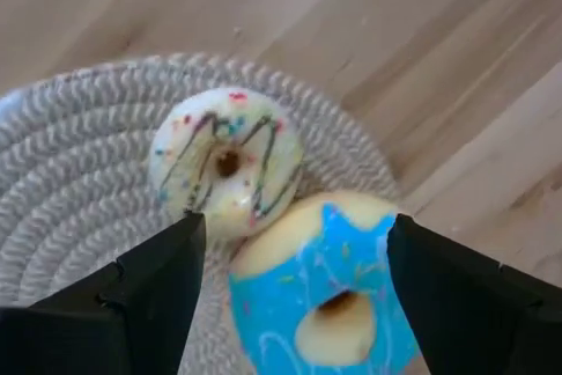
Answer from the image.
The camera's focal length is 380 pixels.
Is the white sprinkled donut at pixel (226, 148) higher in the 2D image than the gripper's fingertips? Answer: yes
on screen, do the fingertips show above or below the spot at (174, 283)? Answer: above
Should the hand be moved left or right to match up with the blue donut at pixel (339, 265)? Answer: right
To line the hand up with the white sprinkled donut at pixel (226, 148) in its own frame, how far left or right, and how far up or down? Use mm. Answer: 23 millimeters to the left and 24 millimeters up
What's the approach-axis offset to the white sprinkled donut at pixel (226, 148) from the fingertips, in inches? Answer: 0.4 inches
